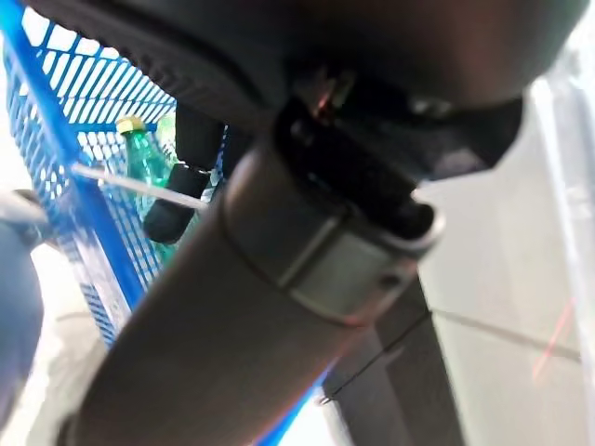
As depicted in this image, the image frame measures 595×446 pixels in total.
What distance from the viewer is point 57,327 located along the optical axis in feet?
1.375

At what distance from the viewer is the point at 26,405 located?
40.0 centimetres

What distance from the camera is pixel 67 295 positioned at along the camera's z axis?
421mm

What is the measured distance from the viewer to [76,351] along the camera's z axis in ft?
1.401

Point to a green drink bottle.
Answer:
[142,160]

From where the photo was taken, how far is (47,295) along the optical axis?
16.30 inches

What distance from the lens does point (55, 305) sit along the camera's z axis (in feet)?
1.370

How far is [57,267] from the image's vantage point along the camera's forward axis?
41.4cm
